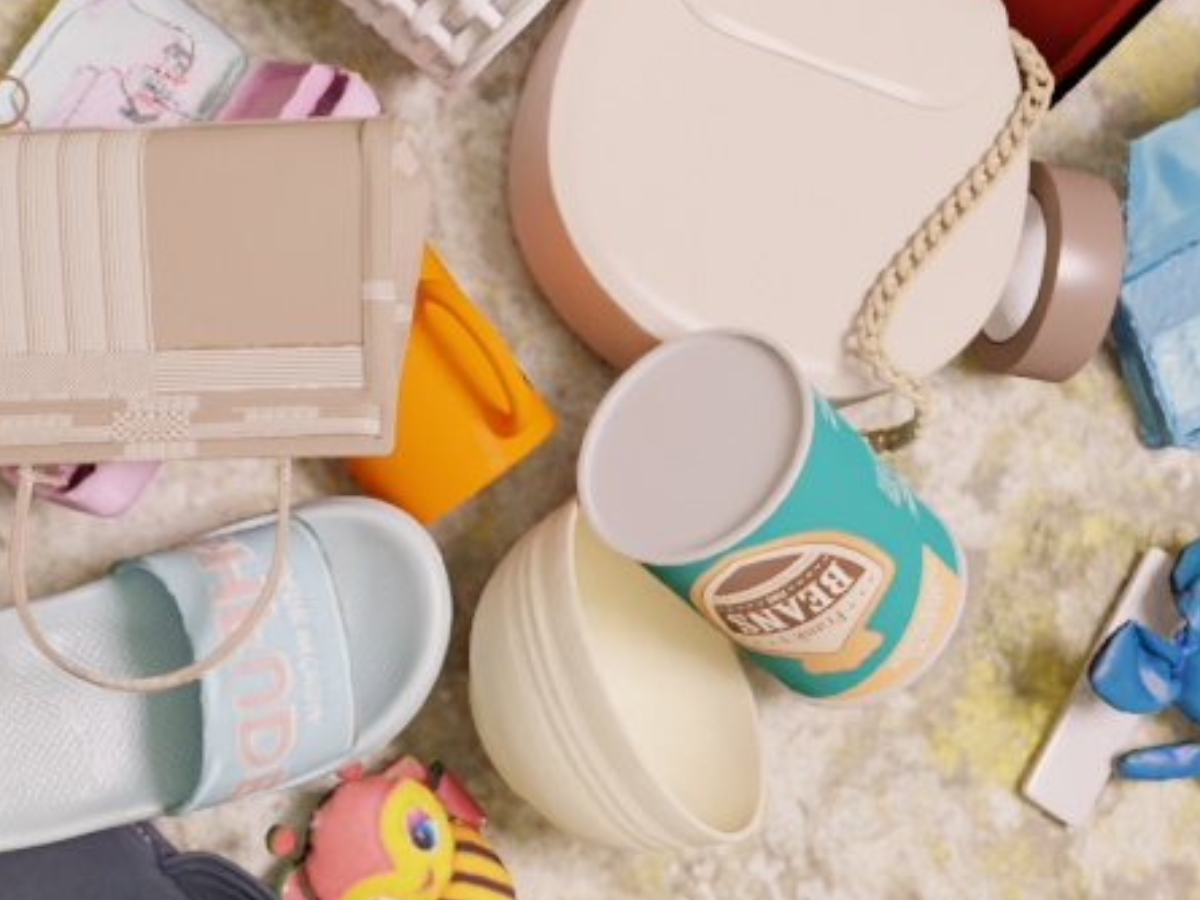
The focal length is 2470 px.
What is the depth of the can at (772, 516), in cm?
98.1
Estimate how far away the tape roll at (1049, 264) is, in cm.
107.3
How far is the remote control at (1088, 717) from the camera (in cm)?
111.6
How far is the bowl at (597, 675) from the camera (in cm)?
97.6
